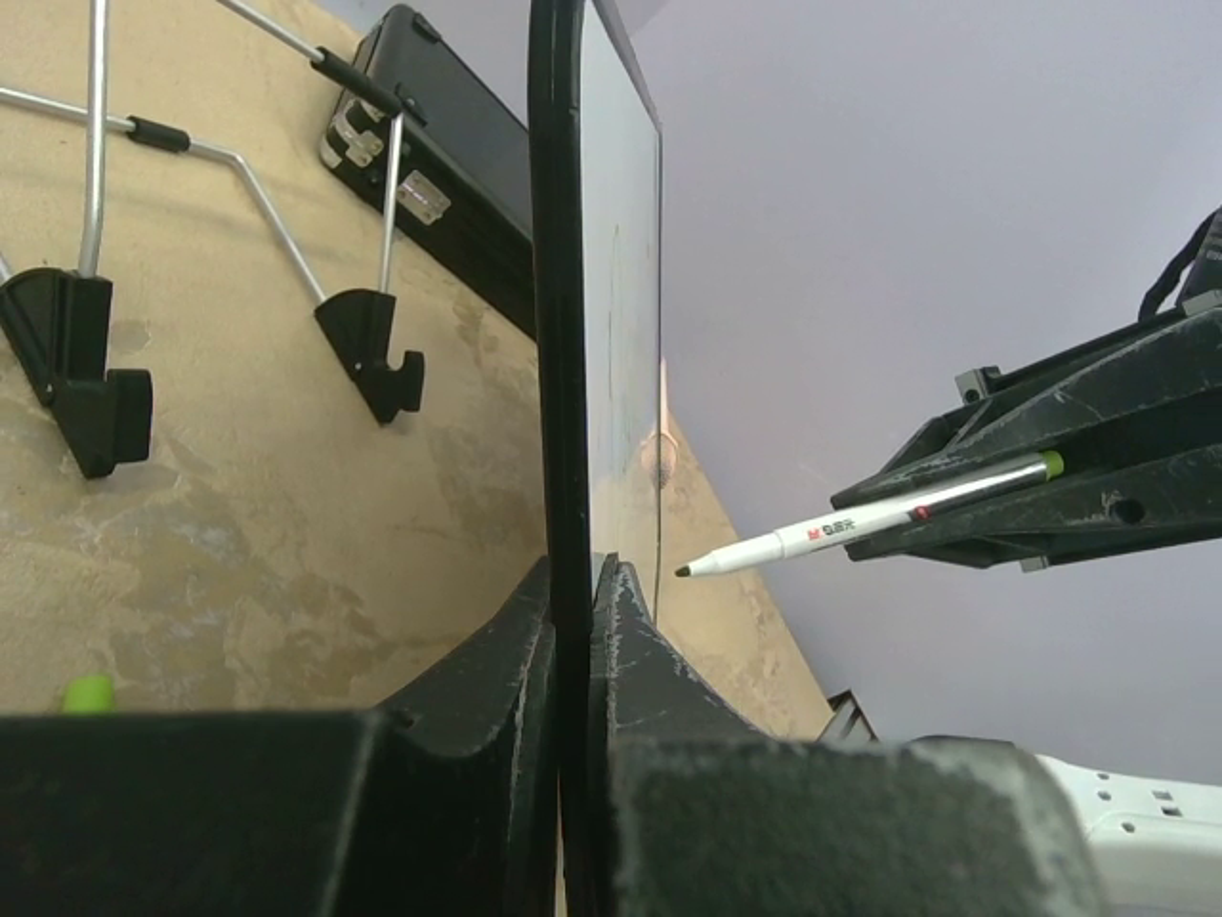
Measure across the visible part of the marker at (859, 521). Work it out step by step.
Physical size ~ 12.5 cm
Opposite edges: (679, 575), (1062, 462)
Size in the image = sqrt((1062 - 679)**2 + (575 - 462)**2) = 399 px
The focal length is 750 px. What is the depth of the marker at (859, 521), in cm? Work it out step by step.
Distance from the camera = focal length * physical size / size in the image = 750 * 12.5 / 399 = 23.5 cm
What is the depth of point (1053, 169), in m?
0.625
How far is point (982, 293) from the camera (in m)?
0.653
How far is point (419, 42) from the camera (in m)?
0.563
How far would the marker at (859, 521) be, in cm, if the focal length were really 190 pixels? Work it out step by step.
Distance from the camera = focal length * physical size / size in the image = 190 * 12.5 / 399 = 6.0 cm
